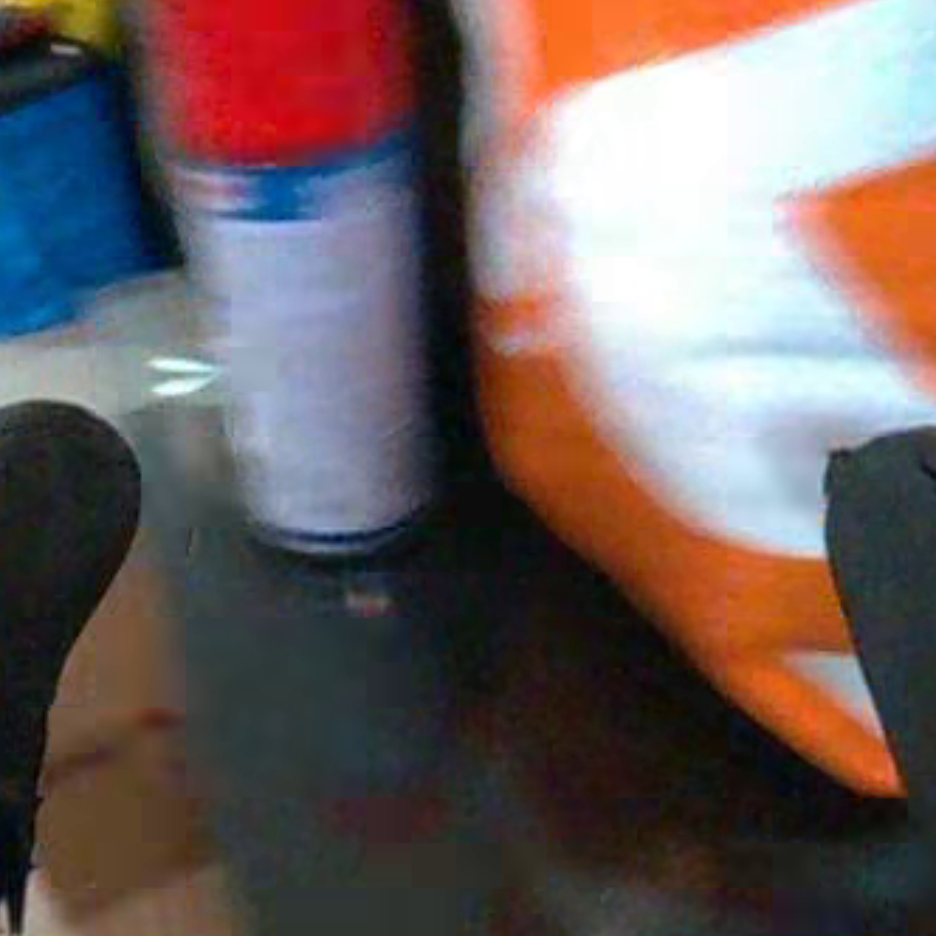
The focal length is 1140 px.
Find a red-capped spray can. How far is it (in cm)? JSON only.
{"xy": [283, 46], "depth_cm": 27.8}
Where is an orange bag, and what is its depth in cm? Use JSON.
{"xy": [864, 18], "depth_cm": 19.2}
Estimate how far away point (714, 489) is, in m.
0.257
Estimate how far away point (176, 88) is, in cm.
29.1
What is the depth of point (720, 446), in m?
0.249
